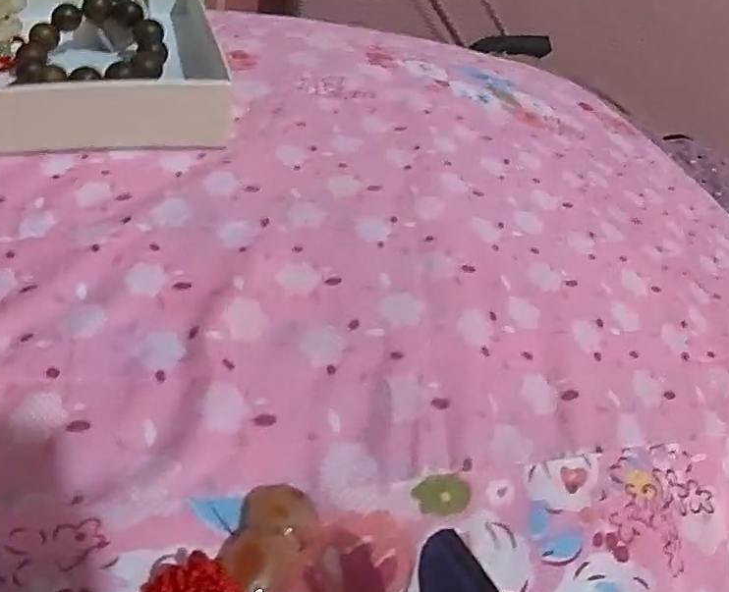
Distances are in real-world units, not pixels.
pixel 440,33 to pixel 232,268 straight line ... 36.3 inches
camera distance difference pixel 440,33 vs pixel 418,480 ... 32.8 inches
pixel 606,128 distance from lens ... 17.1 inches
